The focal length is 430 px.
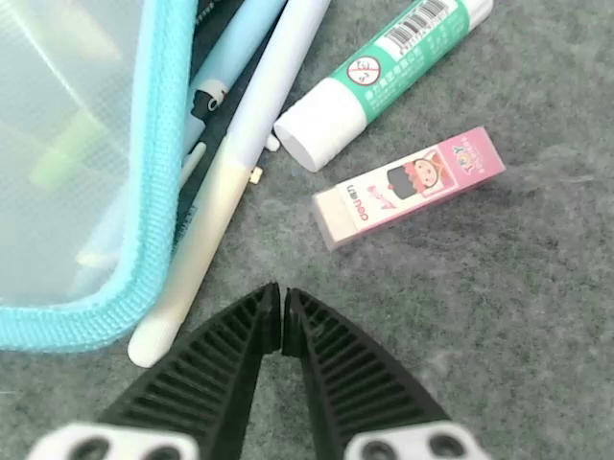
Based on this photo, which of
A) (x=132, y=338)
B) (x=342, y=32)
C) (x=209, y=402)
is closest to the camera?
(x=209, y=402)

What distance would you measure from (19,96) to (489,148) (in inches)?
5.74

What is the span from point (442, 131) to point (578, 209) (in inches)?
2.11

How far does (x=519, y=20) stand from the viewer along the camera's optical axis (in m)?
0.154

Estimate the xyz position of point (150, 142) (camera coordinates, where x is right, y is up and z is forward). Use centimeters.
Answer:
(-4.2, 2.2, 10.8)

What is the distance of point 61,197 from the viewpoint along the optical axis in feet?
0.432

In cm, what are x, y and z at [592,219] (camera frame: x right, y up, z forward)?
(9.5, 0.4, 14.9)

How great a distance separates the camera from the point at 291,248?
0.448 ft

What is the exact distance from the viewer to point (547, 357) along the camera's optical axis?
0.464 feet

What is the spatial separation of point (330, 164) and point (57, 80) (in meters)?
0.089

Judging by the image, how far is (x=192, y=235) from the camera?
13.0 cm

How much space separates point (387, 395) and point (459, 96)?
4.16 inches

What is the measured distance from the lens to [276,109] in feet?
0.443

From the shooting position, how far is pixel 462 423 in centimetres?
13.6

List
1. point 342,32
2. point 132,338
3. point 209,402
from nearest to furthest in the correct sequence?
1. point 209,402
2. point 132,338
3. point 342,32

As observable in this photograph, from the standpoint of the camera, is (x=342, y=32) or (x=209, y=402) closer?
(x=209, y=402)

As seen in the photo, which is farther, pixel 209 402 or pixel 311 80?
pixel 311 80

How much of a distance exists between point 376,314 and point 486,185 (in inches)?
2.26

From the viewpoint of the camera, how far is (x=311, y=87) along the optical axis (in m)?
0.144

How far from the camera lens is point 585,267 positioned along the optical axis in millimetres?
146

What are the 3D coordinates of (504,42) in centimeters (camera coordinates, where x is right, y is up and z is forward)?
(6.6, 6.6, 15.3)

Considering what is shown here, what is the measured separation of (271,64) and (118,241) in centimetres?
7.2
